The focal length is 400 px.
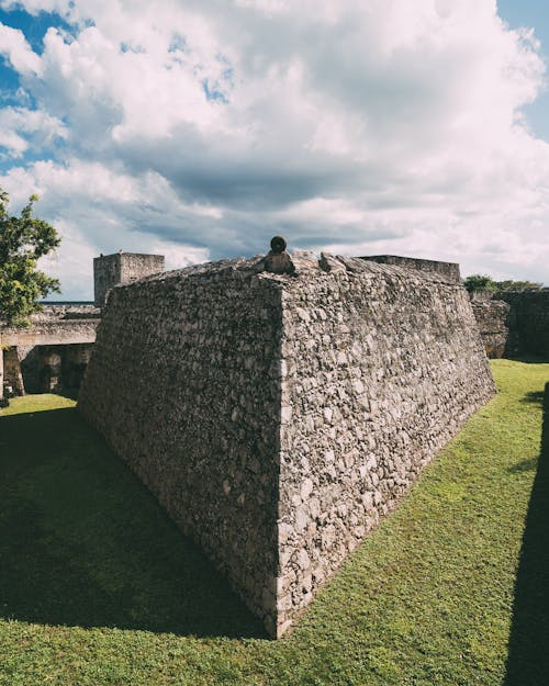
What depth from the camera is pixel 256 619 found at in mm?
4582

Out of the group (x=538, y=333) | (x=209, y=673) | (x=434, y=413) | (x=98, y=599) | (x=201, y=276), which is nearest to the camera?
(x=209, y=673)

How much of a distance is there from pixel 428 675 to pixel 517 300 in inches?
817

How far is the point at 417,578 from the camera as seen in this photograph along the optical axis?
203 inches

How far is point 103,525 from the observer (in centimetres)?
646

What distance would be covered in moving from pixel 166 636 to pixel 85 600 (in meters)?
1.21

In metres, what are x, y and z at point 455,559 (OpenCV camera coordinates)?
(2.46, 2.94, 5.50)

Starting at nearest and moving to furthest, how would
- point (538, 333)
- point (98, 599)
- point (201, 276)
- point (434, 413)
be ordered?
point (98, 599) → point (201, 276) → point (434, 413) → point (538, 333)

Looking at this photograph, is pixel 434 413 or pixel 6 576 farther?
pixel 434 413

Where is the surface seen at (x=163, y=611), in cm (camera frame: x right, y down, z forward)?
(-130, 313, 471)

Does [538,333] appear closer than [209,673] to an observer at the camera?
No

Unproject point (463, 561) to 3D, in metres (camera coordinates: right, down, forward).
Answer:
(2.56, 2.95, 5.46)

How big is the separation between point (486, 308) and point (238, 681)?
731 inches

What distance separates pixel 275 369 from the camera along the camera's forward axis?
4.82m

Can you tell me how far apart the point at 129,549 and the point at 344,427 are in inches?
141

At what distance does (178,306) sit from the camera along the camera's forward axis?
291 inches

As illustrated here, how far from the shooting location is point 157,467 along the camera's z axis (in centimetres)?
722

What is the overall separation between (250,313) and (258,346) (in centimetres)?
52

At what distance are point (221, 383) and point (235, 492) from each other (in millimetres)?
1474

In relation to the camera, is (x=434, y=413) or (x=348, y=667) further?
(x=434, y=413)

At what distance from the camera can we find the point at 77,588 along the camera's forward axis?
5.09 metres

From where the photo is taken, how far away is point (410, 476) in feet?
23.7

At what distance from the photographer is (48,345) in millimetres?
16156
